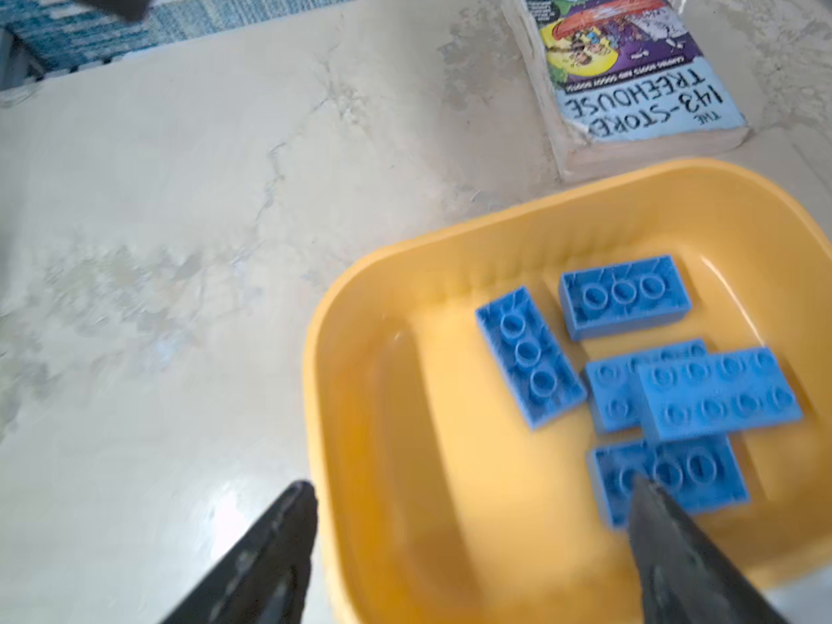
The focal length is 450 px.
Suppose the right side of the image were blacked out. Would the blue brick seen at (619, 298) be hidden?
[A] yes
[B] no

A

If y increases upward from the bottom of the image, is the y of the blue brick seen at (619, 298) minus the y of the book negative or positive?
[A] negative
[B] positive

A

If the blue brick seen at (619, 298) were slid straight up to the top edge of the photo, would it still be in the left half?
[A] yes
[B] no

B

